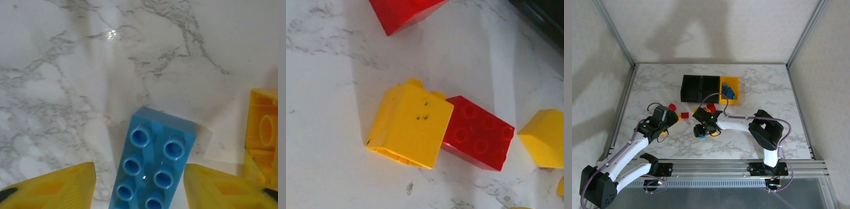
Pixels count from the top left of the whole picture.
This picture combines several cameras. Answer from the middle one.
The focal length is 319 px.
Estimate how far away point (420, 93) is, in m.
0.17
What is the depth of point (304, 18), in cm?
18.2
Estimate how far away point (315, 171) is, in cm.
17.9
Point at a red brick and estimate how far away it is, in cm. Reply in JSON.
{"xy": [478, 132], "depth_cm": 19.8}
